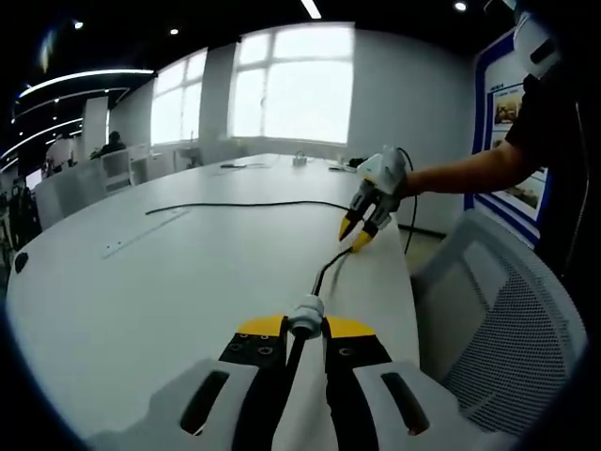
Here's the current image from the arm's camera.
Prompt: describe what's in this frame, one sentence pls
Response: A wide-angle view over a long white table in an office-like room, with a yellow-tipped gripper in the foreground holding a grey-white fitting with a black cable through it, while a person on the right works a similar gripper near the cable.

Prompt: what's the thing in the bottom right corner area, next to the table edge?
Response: grey mesh-back chair

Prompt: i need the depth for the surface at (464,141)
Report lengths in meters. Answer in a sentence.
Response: Its depth is about 1.61 m.

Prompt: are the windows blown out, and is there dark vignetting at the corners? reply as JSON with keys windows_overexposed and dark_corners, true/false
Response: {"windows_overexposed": true, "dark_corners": true}

